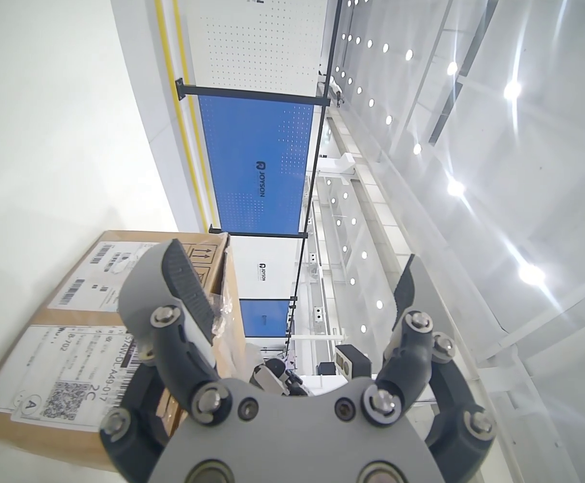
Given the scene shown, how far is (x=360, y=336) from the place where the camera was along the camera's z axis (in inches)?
260.22

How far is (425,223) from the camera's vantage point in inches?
233.36

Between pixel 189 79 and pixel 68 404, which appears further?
pixel 189 79

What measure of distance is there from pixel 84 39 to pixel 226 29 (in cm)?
179.4

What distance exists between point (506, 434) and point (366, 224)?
19.180ft

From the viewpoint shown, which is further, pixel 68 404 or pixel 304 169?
pixel 304 169

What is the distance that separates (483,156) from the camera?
4.38 metres

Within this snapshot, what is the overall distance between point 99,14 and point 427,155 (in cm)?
714.4

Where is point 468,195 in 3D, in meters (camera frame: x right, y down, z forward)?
(3.815, -0.997, 4.829)

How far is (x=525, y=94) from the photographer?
10.784 ft

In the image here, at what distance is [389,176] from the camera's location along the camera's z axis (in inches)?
283.73

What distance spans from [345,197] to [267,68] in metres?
6.97

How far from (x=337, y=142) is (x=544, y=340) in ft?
26.77

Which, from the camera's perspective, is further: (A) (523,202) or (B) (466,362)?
(B) (466,362)

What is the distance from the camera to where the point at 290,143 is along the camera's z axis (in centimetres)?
211.2

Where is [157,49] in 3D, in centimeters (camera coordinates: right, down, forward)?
(-86.6, -122.2, 142.7)

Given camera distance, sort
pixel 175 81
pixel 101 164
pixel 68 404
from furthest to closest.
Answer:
pixel 175 81
pixel 101 164
pixel 68 404

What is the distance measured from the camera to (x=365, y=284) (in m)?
6.70

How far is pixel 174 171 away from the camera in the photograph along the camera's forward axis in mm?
1806

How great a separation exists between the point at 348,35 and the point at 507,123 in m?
7.46

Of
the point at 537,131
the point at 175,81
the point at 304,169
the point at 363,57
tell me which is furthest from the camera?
the point at 363,57

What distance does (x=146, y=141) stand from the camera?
1.281 ft

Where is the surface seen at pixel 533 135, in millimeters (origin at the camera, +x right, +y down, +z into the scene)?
(3862, -1711, 3337)
